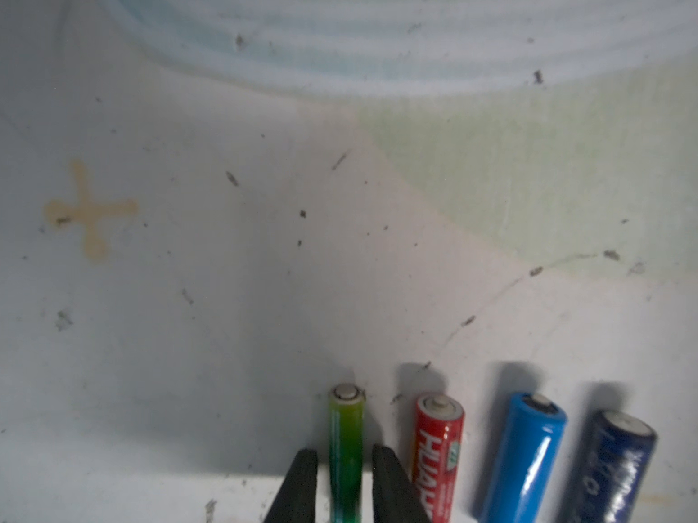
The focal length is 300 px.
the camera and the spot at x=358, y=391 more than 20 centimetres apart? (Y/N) N.
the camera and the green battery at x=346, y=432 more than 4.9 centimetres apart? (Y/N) Y.
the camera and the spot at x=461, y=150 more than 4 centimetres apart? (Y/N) Y.
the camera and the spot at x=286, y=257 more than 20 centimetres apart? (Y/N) N.
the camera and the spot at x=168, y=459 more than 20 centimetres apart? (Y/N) N.
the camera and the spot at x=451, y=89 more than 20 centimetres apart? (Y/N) N.
